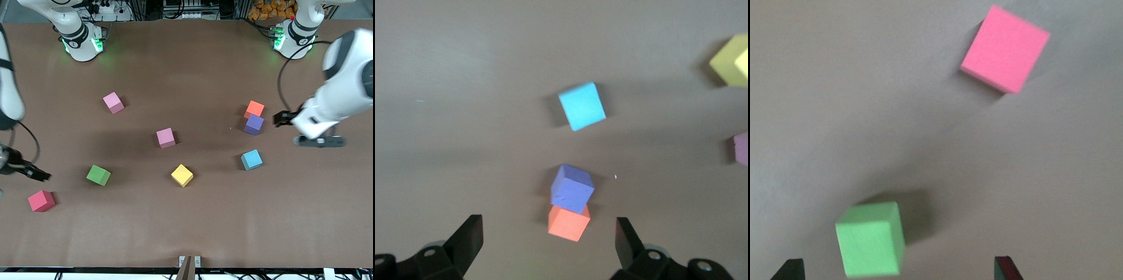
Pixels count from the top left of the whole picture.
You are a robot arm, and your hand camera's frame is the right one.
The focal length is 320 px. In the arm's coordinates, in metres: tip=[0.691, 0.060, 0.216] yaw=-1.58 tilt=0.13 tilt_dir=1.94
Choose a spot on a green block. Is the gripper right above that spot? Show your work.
Green block: at (871, 238)
Spot straight below the gripper: (934, 164)
Offset right in the picture ≈ -0.062 m
Offset up in the picture ≈ -0.068 m
Picture right, in the arm's axes = (cos(yaw), sin(yaw)) = (cos(-1.58), sin(-1.58)) = (-0.009, -1.000)
Picture up, in the arm's axes = (-sin(yaw), cos(yaw)) = (1.000, -0.009)
Move = offset right × picture right + offset up × picture up = -0.062 × (-0.009, -1.000) + (-0.068) × (1.000, -0.009) = (-0.067, 0.063) m
New position = tip + move = (0.691, 0.060) + (-0.067, 0.063) = (0.624, 0.123) m
Distance to move = √((-0.067)² + 0.063²) = 0.092 m
Lined up (within 0.02 m)? 0.092 ≥ 0.02, so no
